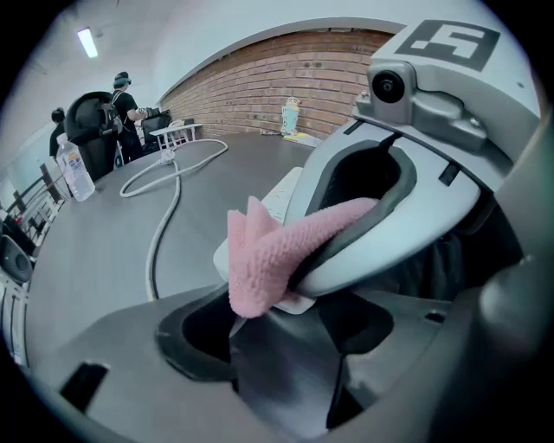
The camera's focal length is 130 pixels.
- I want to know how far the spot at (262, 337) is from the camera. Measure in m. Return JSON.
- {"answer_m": 0.079}
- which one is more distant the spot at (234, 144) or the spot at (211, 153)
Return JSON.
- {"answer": "spot at (234, 144)"}
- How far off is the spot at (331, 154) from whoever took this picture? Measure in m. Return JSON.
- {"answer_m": 0.090}
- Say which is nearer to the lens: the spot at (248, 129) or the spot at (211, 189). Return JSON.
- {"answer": "spot at (211, 189)"}
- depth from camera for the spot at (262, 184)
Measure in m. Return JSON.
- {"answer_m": 0.237}
